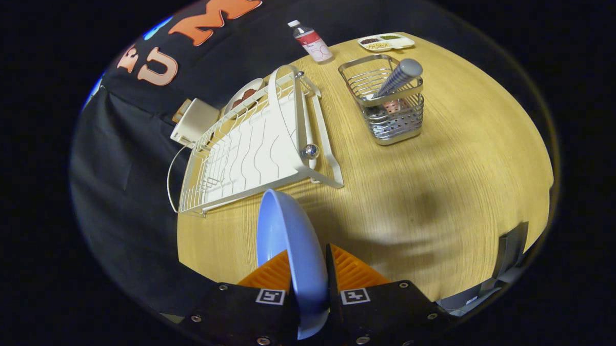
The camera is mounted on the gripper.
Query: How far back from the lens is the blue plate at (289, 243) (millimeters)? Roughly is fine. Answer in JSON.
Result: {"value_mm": 94}
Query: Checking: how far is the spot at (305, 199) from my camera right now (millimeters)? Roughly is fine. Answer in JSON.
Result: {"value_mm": 233}
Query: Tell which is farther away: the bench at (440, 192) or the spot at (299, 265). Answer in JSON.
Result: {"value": "bench at (440, 192)"}
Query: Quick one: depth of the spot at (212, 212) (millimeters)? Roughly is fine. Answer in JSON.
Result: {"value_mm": 350}
